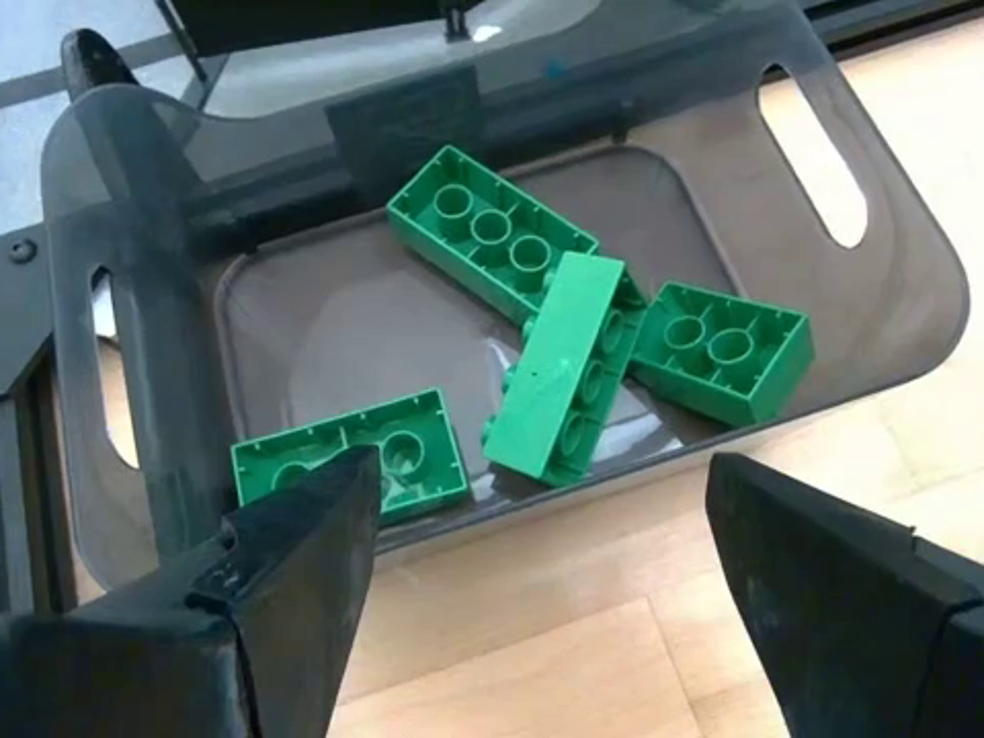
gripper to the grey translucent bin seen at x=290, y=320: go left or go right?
left
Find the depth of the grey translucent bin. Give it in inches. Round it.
9 in
